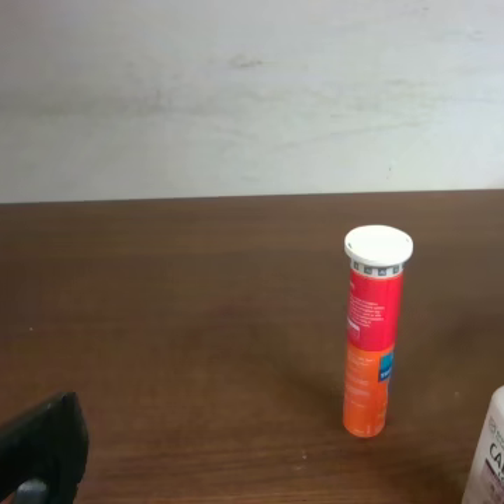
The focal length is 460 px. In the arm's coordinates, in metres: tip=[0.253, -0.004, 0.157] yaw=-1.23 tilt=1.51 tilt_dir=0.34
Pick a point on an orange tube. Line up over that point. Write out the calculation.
Orange tube: at (371, 336)
Where the gripper would land: below the image
Offset right in the image ~ 0.034 m
Offset up in the image ~ 0.130 m
Image right, in the arm's axes = (cos(yaw), sin(yaw)) = (cos(-1.23), sin(-1.23)) = (0.334, -0.942)
Image up, in the arm's axes = (-sin(yaw), cos(yaw)) = (0.942, 0.334)
Move = offset right * image right + offset up * image up = 0.034 * (0.334, -0.942) + 0.130 * (0.942, 0.334) = (0.134, 0.011) m
Target = tip + move = (0.253, -0.004) + (0.134, 0.011) = (0.387, 0.007) m
Distance to move = sqrt(0.134**2 + 0.011**2) = 0.134 m
Lined up before the move (within 0.02 m)? 0.134 >= 0.02, so no
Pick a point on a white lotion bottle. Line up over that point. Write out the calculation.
White lotion bottle: at (503, 445)
Where the gripper would land: below the image
Offset right in the image ~ 0.085 m
Offset up in the image ~ 0.064 m
Image right, in the arm's axes = (cos(yaw), sin(yaw)) = (cos(-1.23), sin(-1.23)) = (0.334, -0.942)
Image up, in the arm's axes = (-sin(yaw), cos(yaw)) = (0.942, 0.334)
Move = offset right * image right + offset up * image up = 0.085 * (0.334, -0.942) + 0.064 * (0.942, 0.334) = (0.089, -0.059) m
Target = tip + move = (0.253, -0.004) + (0.089, -0.059) = (0.342, -0.063) m
Distance to move = sqrt(0.089**2 + (-0.059)**2) = 0.107 m
Lined up before the move (within 0.02 m)? 0.107 >= 0.02, so no
